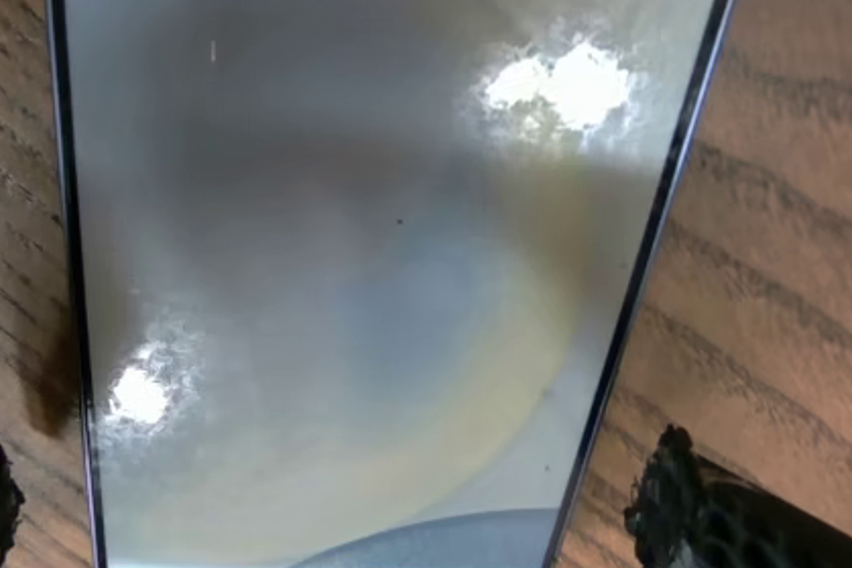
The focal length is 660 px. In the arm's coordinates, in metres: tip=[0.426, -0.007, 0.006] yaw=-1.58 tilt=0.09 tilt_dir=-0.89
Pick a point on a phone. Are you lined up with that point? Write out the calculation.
Phone: at (383, 62)
Where the gripper would land: (329, 458)
Gap right in the picture ≈ 0.006 m
Gap up in the picture ≈ 0.058 m
Picture right, in the arm's axes = (cos(yaw), sin(yaw)) = (cos(-1.58), sin(-1.58)) = (-0.009, -1.000)
Picture up, in the arm's axes = (-sin(yaw), cos(yaw)) = (1.000, -0.009)
Move = gap right × picture right + gap up × picture up = 0.006 × (-0.009, -1.000) + 0.058 × (1.000, -0.009) = (0.058, -0.007) m
Goal = tip + move = (0.426, -0.007) + (0.058, -0.007) = (0.484, -0.014) m
Distance to move = √(0.058² + (-0.007)²) = 0.058 m
Lined up (within 0.02 m)? 0.058 ≥ 0.02, so no
